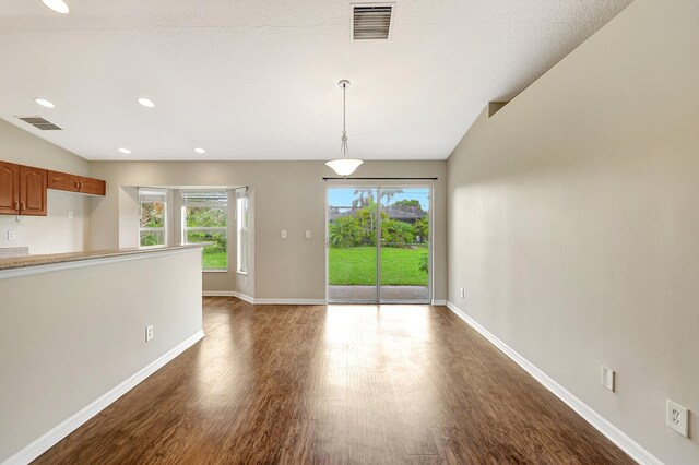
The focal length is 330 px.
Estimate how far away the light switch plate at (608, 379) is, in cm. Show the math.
Opposite edges: (609, 367), (609, 390)
Real span ≈ 14.0 cm
Span in the image = 390 − 367 = 23 px
Depth = focal length × real span / span in the image = 330 × 14.0 / 23 = 200.9 cm
